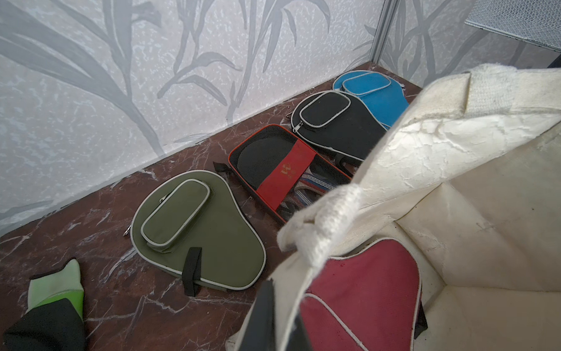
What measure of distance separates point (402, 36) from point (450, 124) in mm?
773

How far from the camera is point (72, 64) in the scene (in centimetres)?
35.3

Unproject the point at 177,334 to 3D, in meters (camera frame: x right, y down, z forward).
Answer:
(-0.158, 0.228, 0.321)

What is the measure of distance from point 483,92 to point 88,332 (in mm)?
538

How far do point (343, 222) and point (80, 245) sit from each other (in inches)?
21.16

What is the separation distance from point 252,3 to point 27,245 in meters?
0.658

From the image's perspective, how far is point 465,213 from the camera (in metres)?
0.255

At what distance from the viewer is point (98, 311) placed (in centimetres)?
33.9

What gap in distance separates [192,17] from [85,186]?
43.7 centimetres

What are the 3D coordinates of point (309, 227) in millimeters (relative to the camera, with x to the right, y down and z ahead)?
(12, 20, 85)

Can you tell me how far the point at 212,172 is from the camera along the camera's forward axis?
1.550ft

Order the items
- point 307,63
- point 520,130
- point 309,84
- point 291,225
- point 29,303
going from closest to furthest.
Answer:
1. point 291,225
2. point 520,130
3. point 29,303
4. point 307,63
5. point 309,84

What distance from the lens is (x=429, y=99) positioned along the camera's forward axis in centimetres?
12.3

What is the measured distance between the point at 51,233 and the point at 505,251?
2.408 ft

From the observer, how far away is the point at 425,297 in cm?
31.8

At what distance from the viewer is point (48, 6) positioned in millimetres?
301

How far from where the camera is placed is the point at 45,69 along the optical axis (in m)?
0.338

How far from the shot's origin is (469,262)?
0.275m

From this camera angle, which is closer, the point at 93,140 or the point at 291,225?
the point at 291,225

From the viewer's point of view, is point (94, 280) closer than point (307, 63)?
Yes

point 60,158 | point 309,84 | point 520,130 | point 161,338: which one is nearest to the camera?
point 520,130

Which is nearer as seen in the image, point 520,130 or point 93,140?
point 520,130

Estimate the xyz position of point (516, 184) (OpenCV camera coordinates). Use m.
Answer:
(0.218, 0.008, 0.199)
